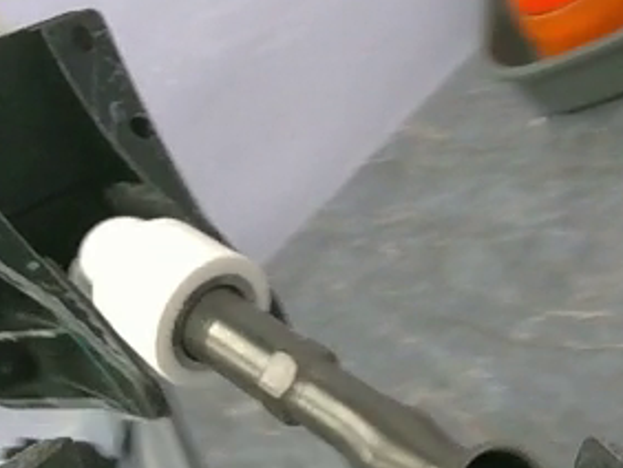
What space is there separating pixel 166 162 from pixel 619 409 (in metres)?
0.300

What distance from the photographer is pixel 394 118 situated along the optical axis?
2.664ft

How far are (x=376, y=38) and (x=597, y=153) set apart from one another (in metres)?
0.306

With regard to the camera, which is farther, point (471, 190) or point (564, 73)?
point (471, 190)

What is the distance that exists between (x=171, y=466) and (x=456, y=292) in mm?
274

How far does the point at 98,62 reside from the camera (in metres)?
0.280

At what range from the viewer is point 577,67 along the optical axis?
23.20 inches

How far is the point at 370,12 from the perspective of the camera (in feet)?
2.717

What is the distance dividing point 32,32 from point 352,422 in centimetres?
16.2

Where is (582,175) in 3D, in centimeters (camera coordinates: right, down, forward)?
(18.5, -3.9, 59.3)

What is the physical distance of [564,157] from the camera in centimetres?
61.7

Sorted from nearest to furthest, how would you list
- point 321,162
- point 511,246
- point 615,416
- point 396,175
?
point 615,416 → point 511,246 → point 396,175 → point 321,162

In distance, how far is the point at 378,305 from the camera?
2.130 feet

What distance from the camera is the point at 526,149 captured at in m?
0.652

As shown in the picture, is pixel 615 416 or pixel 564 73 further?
pixel 564 73

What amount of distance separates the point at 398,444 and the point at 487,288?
415 millimetres

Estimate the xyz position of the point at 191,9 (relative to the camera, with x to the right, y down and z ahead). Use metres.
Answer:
(-0.102, -0.190, 0.770)

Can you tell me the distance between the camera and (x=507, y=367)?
526 mm

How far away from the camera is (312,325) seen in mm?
689

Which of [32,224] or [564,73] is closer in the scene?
[32,224]

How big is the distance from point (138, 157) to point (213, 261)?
0.068 metres

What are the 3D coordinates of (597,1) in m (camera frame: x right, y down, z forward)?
(0.185, -0.149, 0.571)

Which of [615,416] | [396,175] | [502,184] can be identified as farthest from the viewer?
[396,175]
